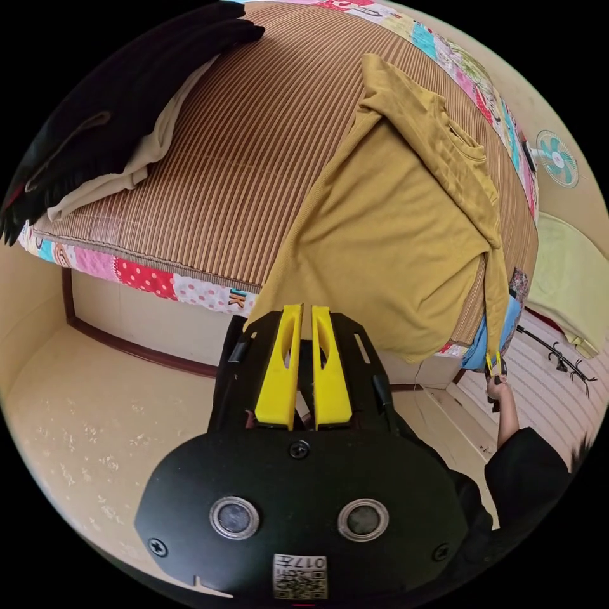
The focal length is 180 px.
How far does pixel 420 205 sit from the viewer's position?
31.3 centimetres

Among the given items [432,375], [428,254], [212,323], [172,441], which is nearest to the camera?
[428,254]

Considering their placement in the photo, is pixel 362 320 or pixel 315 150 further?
pixel 362 320

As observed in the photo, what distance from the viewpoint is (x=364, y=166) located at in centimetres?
25.0

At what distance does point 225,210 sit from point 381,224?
0.281m

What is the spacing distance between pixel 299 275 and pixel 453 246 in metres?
0.439

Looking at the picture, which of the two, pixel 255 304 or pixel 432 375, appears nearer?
pixel 255 304

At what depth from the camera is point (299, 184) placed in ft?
0.821

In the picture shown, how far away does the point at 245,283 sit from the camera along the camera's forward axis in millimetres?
289

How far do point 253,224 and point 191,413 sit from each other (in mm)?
1241

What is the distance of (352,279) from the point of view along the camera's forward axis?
12.80 inches

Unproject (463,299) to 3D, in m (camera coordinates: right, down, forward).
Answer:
(0.504, -0.036, 0.443)

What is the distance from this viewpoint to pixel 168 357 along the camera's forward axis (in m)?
1.132

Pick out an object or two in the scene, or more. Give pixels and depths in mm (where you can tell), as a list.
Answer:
- striped mat [241, 158]: 212 mm
- cream cloth [139, 158]
- brown long sleeve [393, 241]: 325 mm

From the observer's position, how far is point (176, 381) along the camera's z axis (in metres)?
1.056

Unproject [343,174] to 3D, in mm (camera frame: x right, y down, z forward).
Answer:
(62, -231, 248)

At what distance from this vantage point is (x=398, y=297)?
1.209 ft

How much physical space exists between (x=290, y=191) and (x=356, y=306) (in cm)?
24.7
